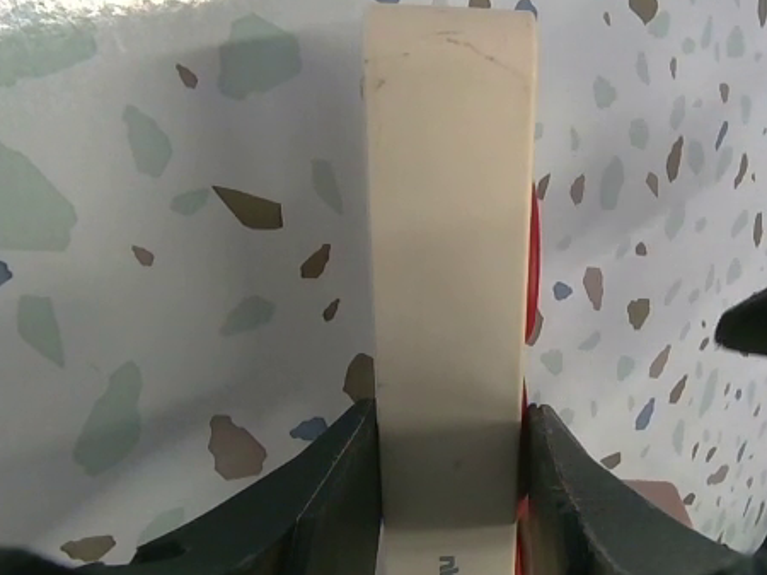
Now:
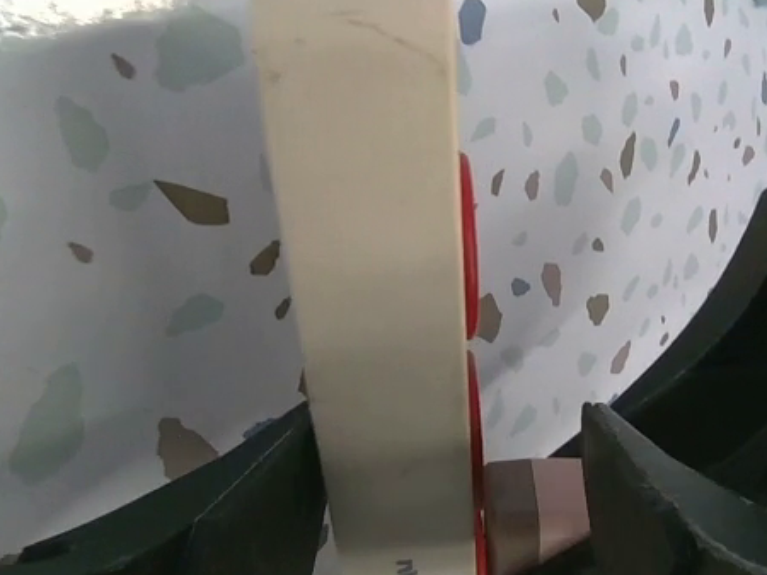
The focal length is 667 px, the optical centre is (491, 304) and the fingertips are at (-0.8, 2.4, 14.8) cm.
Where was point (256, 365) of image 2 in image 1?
[303, 366]
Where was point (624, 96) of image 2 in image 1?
[673, 99]
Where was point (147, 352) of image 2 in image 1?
[202, 351]
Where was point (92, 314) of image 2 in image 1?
[152, 315]
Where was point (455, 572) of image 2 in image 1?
[494, 570]
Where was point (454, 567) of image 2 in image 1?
[493, 564]
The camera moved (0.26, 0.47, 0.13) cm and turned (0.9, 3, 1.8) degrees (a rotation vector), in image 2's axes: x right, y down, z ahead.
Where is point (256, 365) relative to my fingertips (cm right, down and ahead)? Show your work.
In image 1: (303, 366)
Lens distortion: small
Corrected for the turn = (303, 366) rotated by (-0.9, -3, -1.8) degrees = (267, 384)
Shift in y = 384 - 365 = 19 px
Pixels from centre = 384 - 304 = 80 px
Depth = (focal length * move down - pixels from centre * move ahead) / shift = (667 * 0.47 - 80 * 0.13) / 19 = (313.49 - 10.4) / 19 = 303.09 / 19 = 16.0 cm
Right of the camera = (x - centre x) * depth / focal length = (256 - 491) * 16.0 / 667 = -5.6 cm
Down from the camera = (y - centre y) * depth / focal length = (365 - 304) * 16.0 / 667 = 1.5 cm
From the fingertips = (right, down, depth) - fingertips = (-5.6, 1.5, 16.0) - (-0.8, 2.4, 14.8) = (-4.8, -0.9, 1.2) cm
If I closed now, would that point be between the fingertips? maybe
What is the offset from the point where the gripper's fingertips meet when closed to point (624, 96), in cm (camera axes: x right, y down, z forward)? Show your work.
In image 1: (673, 99)
Lens distortion: small
Corrected for the turn = (673, 99) rotated by (-0.9, -3, -1.8) degrees = (629, 108)
Shift in y = 108 - 96 = 12 px
Pixels from centre = 108 - 304 = -196 px
Depth = (focal length * move down - pixels from centre * move ahead) / shift = (667 * 0.47 - (-196) * 0.13) / 12 = (313.49 - (-25.48)) / 12 = 338.97 / 12 = 28.2 cm
Right of the camera = (x - centre x) * depth / focal length = (624 - 491) * 28.2 / 667 = 5.6 cm
Down from the camera = (y - centre y) * depth / focal length = (96 - 304) * 28.2 / 667 = -8.8 cm
From the fingertips = (right, down, depth) - fingertips = (5.6, -8.8, 28.2) - (-0.8, 2.4, 14.8) = (6.4, -11.2, 13.4) cm
If I closed now, would that point be between the fingertips? no
